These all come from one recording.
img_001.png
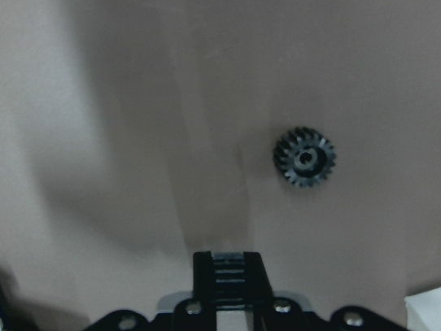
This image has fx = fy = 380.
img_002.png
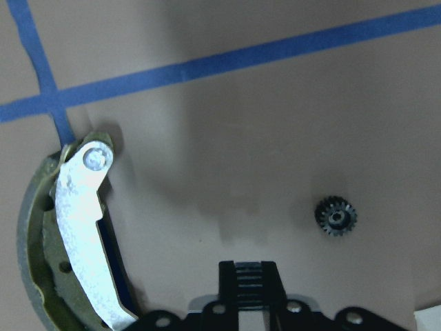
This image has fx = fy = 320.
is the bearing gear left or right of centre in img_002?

right

